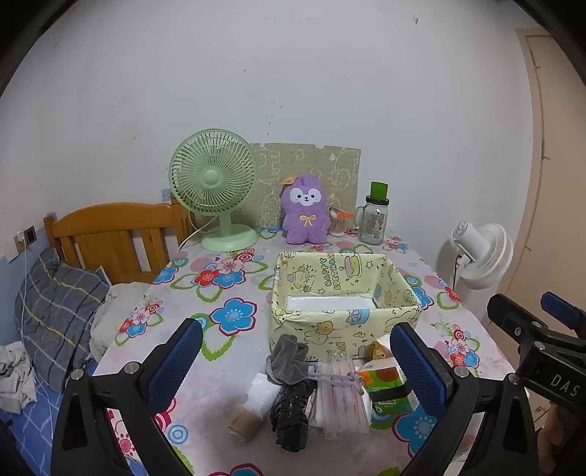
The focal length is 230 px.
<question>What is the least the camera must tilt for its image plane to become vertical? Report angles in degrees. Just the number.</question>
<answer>23</answer>
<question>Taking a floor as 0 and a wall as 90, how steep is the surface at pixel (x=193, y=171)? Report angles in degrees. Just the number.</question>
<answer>85</answer>
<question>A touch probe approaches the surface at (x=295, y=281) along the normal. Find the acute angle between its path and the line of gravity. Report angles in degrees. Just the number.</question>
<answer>87</answer>
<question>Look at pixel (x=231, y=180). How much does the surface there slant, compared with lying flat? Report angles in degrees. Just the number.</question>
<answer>83</answer>
